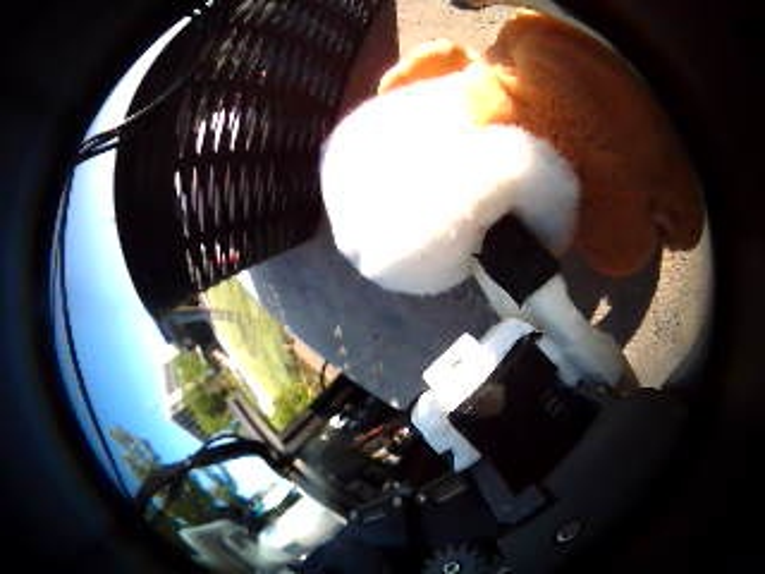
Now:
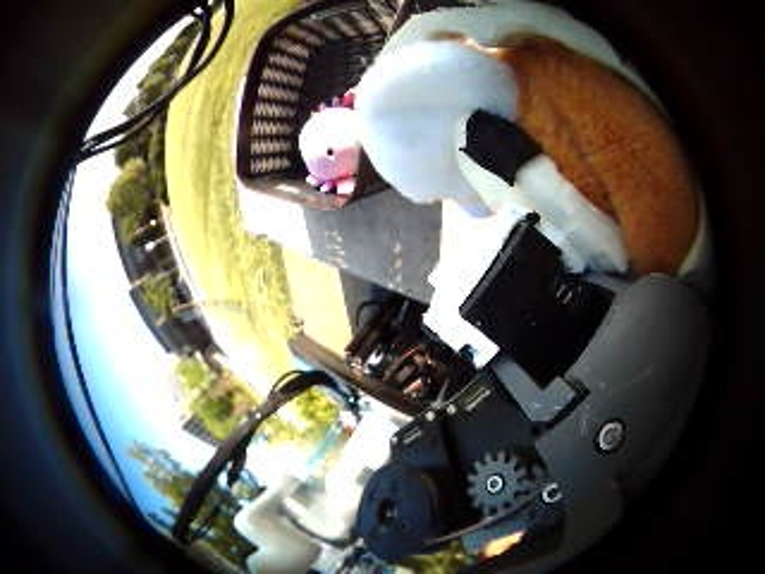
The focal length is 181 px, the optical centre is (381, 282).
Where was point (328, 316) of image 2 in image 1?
hidden
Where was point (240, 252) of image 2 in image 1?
hidden
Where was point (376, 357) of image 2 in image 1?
[339, 421]
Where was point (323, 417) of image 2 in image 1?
hidden
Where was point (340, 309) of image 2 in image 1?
hidden
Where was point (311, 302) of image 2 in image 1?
hidden
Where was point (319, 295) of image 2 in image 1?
hidden
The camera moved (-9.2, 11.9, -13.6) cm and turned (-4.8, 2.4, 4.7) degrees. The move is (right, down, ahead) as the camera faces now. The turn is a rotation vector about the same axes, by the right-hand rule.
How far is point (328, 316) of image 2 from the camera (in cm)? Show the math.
In image 1: hidden, so can't triangulate
Estimated depth ≈ 163.7 cm
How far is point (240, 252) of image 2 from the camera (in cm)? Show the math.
In image 1: hidden, so can't triangulate
Estimated depth ≈ 197.6 cm
